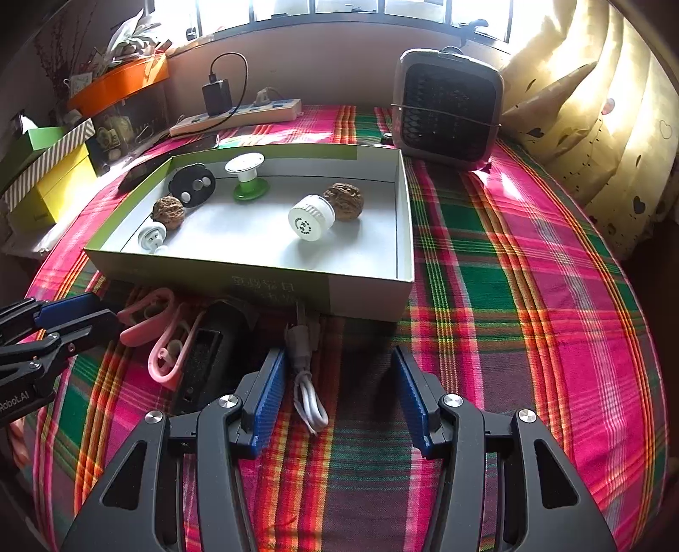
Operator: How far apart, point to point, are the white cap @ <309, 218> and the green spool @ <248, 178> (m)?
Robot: around 0.086 meters
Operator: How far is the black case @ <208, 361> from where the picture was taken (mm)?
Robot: around 104 millimeters
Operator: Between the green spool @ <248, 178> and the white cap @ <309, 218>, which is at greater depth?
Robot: the green spool
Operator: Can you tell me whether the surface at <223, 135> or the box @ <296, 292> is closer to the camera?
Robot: the box @ <296, 292>
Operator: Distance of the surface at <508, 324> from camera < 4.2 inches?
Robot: no
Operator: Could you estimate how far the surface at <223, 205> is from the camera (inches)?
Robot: around 8.2 inches
